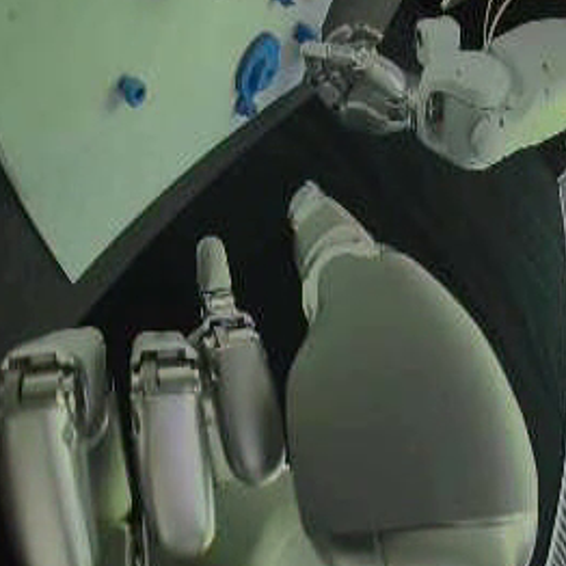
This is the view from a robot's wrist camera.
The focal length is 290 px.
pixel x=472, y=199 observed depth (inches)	47.0
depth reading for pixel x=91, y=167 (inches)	6.7
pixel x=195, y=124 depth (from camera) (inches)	10.5
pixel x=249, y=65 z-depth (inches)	10.2
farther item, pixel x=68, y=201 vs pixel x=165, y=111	pixel x=165, y=111
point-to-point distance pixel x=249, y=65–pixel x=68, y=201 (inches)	7.7
